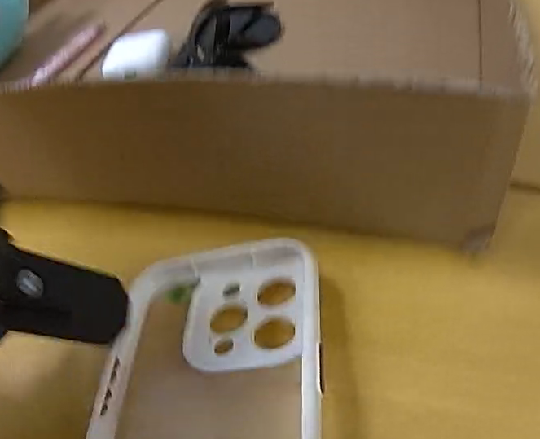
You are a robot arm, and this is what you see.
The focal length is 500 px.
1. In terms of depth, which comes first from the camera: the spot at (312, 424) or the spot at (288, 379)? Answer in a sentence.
The spot at (312, 424) is closer to the camera.
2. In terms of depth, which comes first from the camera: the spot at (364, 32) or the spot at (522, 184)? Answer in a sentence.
The spot at (522, 184) is closer to the camera.
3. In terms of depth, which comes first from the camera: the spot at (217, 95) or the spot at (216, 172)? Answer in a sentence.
The spot at (217, 95) is closer to the camera.
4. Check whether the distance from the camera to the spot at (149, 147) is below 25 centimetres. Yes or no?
yes
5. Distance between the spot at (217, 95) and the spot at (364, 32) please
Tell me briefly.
Estimated: 20.2 centimetres.
